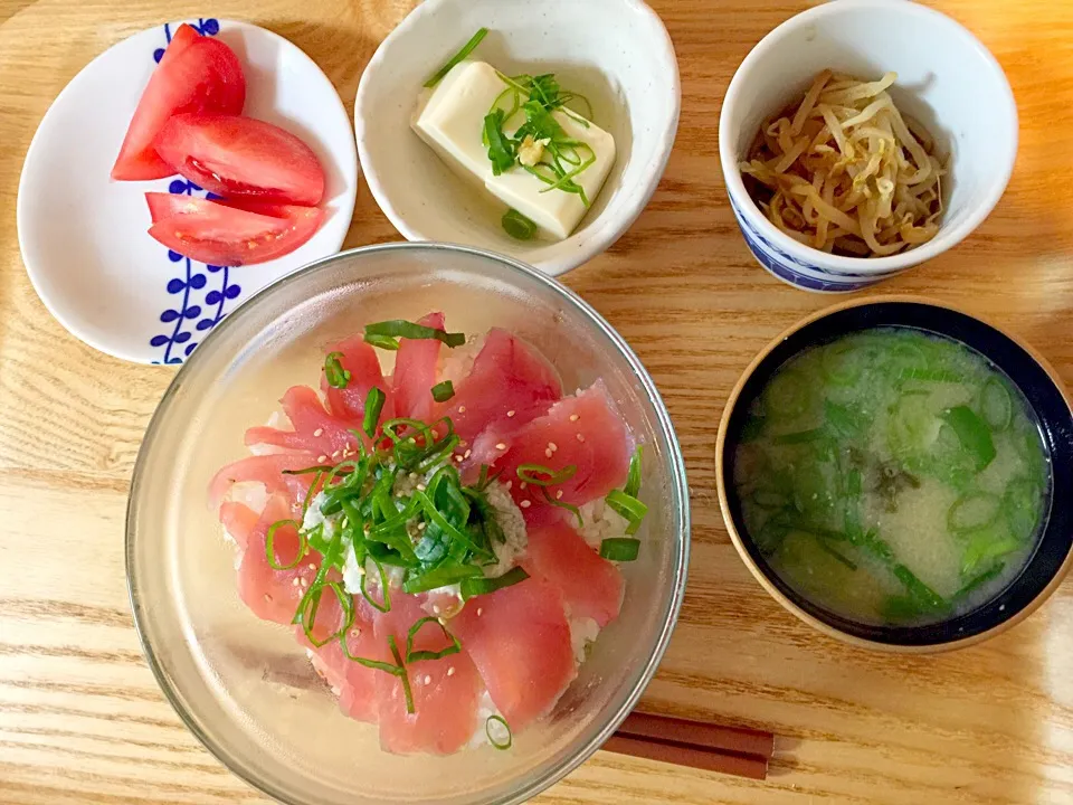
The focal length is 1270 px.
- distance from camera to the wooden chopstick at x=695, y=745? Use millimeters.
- 438 mm
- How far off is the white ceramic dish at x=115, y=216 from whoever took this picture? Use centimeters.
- 49.3 cm
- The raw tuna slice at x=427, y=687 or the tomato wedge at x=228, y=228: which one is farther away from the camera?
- The tomato wedge
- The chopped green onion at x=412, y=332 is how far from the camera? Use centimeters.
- 40.6 cm
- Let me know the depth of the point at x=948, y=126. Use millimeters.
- 426 mm
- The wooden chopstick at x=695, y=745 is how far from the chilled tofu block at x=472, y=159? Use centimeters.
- 21.7 cm
